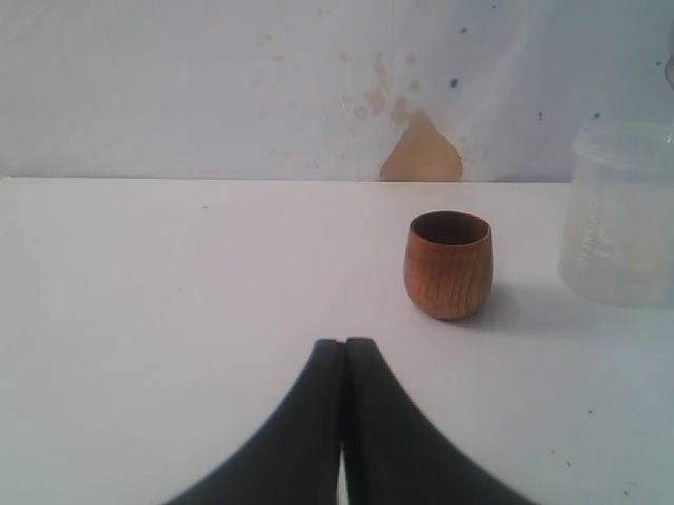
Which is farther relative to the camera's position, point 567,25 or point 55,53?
point 55,53

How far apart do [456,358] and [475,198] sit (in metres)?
0.322

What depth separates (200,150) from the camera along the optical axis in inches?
29.41

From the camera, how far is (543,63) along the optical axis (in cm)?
64.2

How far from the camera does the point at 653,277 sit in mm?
452

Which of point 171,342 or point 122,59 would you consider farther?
point 122,59

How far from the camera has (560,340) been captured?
0.424 metres

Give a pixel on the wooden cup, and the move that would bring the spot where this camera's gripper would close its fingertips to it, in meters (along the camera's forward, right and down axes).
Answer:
[448, 264], offset (0.294, 0.088, -0.004)

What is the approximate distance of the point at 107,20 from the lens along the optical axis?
67.5 cm

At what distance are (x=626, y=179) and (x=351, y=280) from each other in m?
0.254

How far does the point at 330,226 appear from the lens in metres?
0.621

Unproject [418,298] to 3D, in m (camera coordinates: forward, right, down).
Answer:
(0.444, 0.071, 0.059)

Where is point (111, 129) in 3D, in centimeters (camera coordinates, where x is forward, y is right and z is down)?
(74.7, -32.1, -14.3)

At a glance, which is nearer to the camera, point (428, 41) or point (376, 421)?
point (376, 421)

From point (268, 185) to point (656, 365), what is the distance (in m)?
0.513

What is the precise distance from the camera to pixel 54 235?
0.624m

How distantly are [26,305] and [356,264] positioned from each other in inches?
12.50

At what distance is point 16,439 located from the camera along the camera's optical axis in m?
0.351
